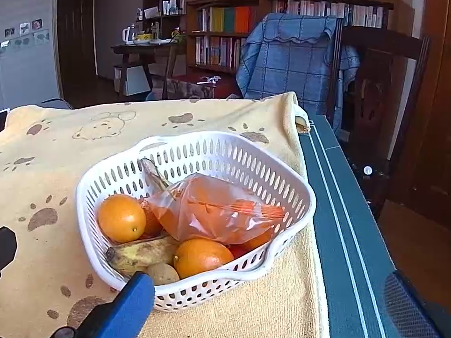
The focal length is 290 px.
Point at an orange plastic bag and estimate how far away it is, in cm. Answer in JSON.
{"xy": [198, 207], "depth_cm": 18.4}
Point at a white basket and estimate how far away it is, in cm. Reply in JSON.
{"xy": [226, 156], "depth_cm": 29.2}
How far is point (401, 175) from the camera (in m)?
1.505
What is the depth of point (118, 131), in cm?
43.9
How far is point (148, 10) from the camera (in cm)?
242.3
